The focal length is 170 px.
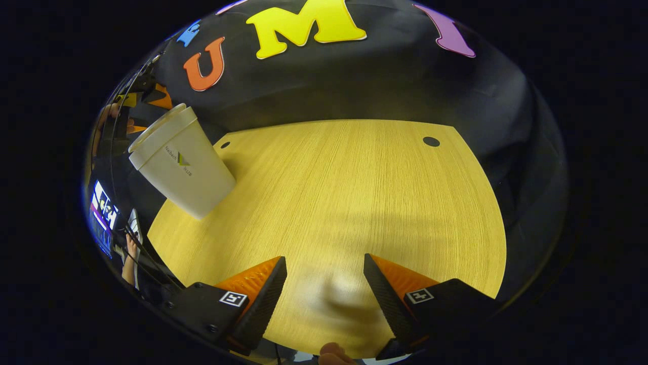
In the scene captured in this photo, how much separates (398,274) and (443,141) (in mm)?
484

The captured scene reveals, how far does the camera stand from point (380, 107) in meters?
0.46

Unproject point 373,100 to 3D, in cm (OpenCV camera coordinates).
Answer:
(15.9, -31.7, 44.1)

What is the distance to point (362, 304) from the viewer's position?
0.19 m

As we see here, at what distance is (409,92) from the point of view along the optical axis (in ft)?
1.22

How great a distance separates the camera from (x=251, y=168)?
0.48 meters

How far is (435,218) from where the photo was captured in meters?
0.25

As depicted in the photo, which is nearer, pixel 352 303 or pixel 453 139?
pixel 352 303

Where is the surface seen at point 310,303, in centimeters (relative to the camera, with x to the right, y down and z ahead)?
(-2.4, 22.1, 20.4)

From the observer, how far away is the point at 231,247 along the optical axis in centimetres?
30.1

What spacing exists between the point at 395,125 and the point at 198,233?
730 mm

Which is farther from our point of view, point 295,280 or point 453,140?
point 453,140

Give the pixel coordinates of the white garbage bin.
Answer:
(182, 162)

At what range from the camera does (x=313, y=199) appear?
34.9cm

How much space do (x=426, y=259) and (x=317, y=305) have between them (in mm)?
204

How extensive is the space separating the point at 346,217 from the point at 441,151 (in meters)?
0.34

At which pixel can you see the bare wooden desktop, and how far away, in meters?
[354,192], 0.337 meters

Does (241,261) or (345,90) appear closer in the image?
(241,261)

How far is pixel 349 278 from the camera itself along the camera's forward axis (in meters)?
0.23
